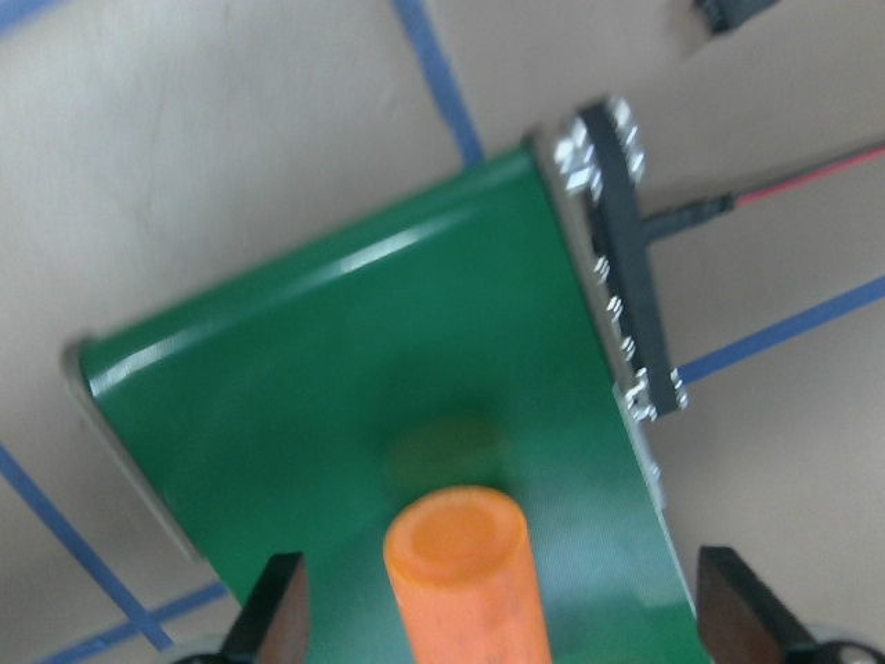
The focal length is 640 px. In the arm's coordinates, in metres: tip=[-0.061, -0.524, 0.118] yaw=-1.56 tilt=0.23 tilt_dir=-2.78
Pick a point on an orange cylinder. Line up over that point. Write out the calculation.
Orange cylinder: at (459, 563)
Spot straight below the gripper: (471, 456)
Offset right in the image ≈ -0.006 m
Offset up in the image ≈ -0.021 m
Image right, in the arm's axes = (cos(yaw), sin(yaw)) = (cos(-1.56), sin(-1.56)) = (0.011, -1.000)
Image up, in the arm's axes = (-sin(yaw), cos(yaw)) = (1.000, 0.011)
Move = offset right × image right + offset up × image up = -0.006 × (0.011, -1.000) + (-0.021) × (1.000, 0.011) = (-0.021, 0.006) m
Target = tip + move = (-0.061, -0.524) + (-0.021, 0.006) = (-0.082, -0.518) m
Distance to move = √((-0.021)² + 0.006²) = 0.022 m
Lined up already (within 0.02 m)? 0.022 ≥ 0.02, so no
